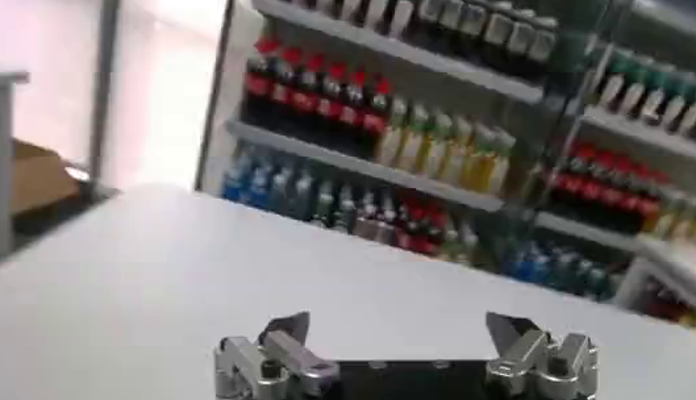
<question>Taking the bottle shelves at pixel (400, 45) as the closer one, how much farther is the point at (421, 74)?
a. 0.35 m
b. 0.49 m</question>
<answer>a. 0.35 m</answer>
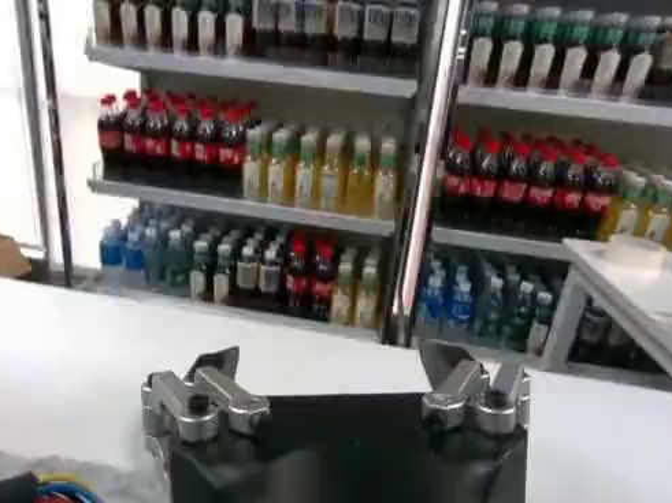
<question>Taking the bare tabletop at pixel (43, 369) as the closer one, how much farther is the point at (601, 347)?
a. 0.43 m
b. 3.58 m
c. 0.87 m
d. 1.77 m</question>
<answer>c. 0.87 m</answer>
